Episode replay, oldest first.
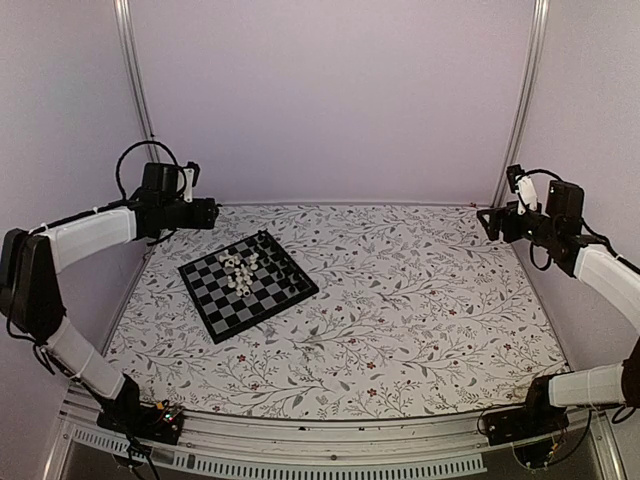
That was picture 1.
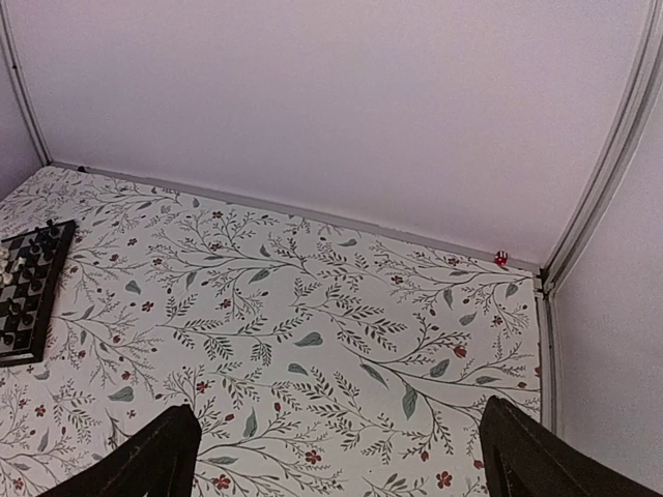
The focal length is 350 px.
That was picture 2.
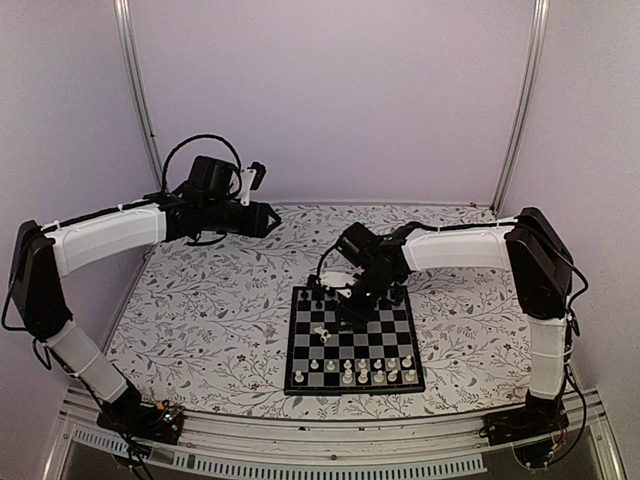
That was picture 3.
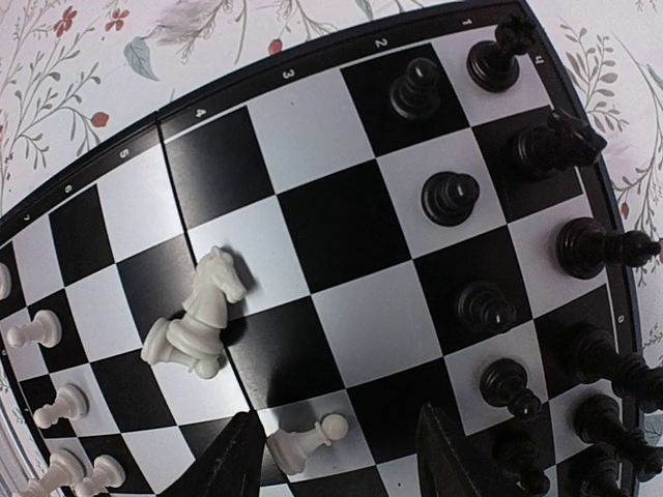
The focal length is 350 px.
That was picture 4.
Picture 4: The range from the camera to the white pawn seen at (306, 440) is 9.8 cm.
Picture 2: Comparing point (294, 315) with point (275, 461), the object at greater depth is point (294, 315).
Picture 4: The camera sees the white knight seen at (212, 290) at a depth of 9.8 cm.
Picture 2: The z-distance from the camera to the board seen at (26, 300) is 37.2 cm.
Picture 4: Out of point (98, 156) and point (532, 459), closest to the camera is point (532, 459).
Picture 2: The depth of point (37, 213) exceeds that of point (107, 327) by 16.7 cm.
